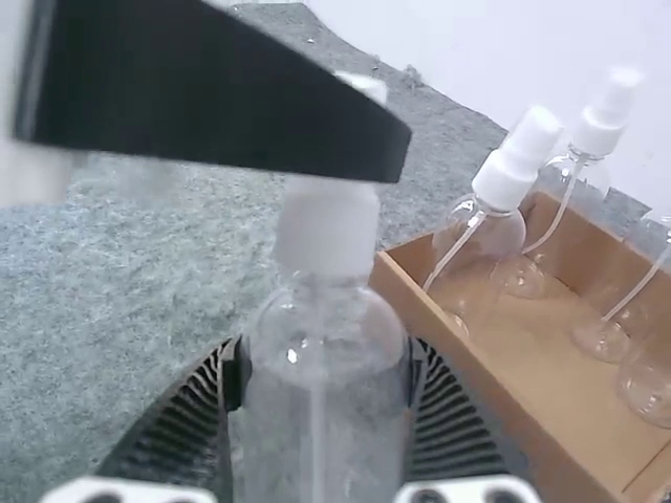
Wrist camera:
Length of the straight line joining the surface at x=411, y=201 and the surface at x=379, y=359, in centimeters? About 29.4 cm
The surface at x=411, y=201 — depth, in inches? About 15.6 in
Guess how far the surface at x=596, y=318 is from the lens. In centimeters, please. About 32.1 cm
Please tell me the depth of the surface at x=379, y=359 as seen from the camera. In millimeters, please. About 113 mm
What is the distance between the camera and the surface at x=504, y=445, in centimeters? About 8.8 cm
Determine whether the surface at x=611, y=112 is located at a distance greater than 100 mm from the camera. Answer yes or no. Yes
